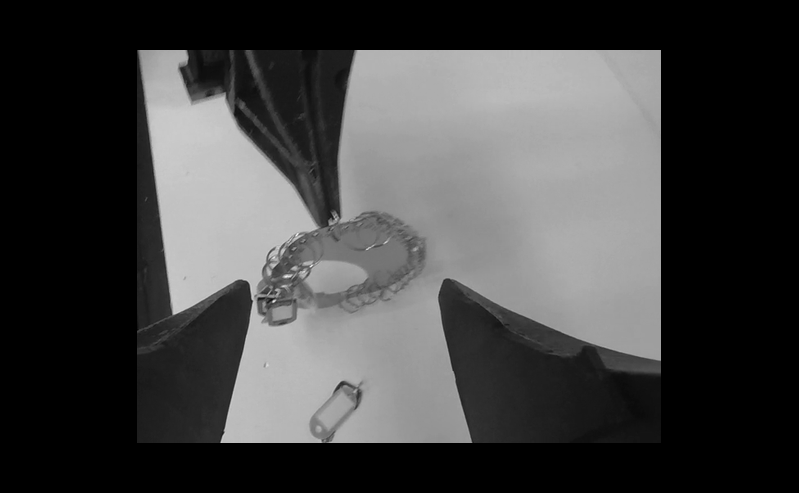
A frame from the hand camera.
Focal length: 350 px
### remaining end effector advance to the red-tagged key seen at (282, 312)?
0.037 m

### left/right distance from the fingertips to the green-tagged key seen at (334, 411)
0.011 m to the left

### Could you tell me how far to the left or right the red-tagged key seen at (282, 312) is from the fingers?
0.044 m to the left

